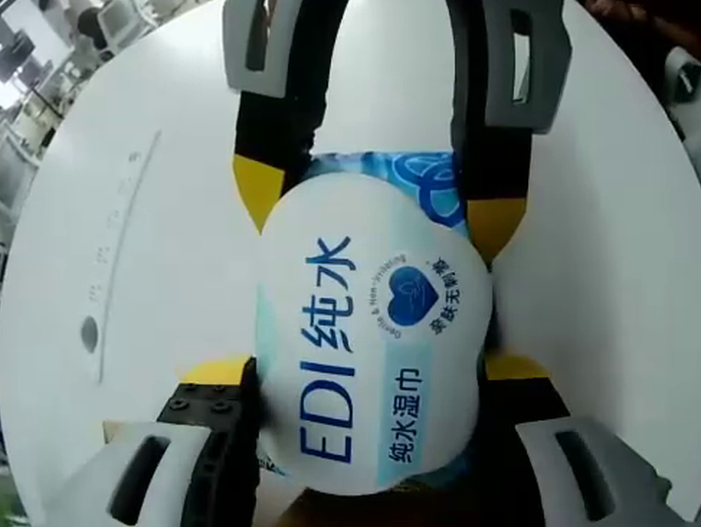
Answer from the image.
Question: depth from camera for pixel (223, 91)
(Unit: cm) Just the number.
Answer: 27.4

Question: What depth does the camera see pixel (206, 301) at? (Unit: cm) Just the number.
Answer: 20.0

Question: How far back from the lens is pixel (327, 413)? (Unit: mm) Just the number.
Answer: 84

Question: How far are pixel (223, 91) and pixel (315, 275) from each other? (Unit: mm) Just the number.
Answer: 292

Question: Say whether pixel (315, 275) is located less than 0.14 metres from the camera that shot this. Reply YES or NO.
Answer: YES.

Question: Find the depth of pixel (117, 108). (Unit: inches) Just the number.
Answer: 14.0

